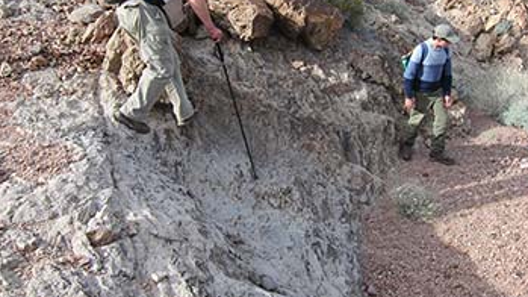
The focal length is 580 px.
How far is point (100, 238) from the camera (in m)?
3.83
